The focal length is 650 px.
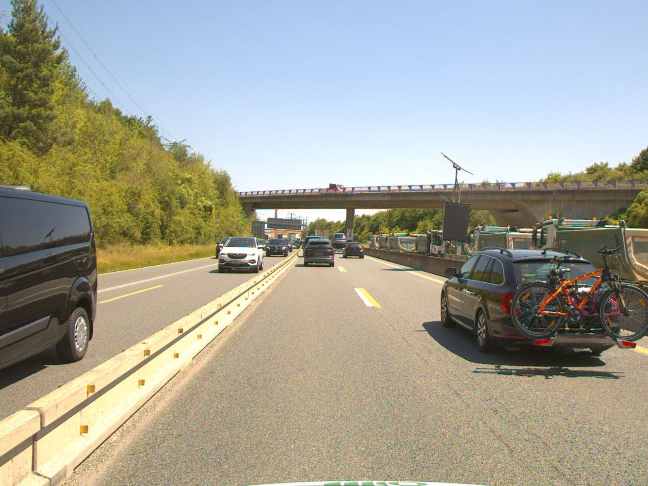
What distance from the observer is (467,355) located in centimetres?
885

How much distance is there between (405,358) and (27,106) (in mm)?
35112

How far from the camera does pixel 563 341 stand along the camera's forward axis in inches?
290

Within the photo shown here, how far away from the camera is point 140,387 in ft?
19.9

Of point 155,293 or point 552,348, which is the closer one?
point 552,348

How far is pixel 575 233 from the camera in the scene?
23.5 meters

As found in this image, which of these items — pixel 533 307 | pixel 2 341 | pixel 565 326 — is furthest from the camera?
pixel 533 307

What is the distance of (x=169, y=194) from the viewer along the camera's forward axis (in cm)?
5590

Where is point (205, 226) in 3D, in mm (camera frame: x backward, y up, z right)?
(-68525, 1630, -12383)

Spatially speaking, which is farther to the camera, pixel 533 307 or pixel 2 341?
pixel 533 307

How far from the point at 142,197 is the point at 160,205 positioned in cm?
486

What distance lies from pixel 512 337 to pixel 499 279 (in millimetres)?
1327

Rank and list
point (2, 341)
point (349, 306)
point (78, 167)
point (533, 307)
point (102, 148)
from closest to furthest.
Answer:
1. point (2, 341)
2. point (533, 307)
3. point (349, 306)
4. point (78, 167)
5. point (102, 148)

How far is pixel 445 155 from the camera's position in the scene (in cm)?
3671

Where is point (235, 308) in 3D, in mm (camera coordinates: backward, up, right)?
(-13234, -1245, -1769)

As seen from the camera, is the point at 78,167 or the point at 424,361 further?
the point at 78,167

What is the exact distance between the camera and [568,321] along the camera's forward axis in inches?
302

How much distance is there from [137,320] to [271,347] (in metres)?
4.03

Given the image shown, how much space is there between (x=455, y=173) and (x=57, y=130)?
77.7 feet

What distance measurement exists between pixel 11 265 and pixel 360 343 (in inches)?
211

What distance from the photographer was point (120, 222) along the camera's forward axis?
3881 centimetres

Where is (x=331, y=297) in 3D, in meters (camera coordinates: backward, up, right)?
(-18.00, -1.42, 0.21)

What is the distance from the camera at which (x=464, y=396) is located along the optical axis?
21.5ft
